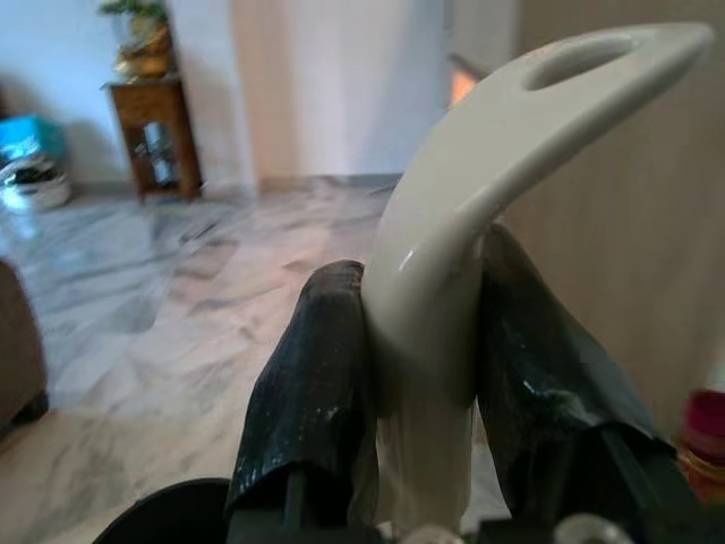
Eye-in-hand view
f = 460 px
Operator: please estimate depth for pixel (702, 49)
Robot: That's 62 millimetres.
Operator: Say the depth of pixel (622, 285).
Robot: Somewhere near 819 millimetres.
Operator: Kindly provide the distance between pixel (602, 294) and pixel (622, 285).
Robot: ~37 millimetres
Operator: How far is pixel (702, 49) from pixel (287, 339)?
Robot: My estimate is 71 millimetres.
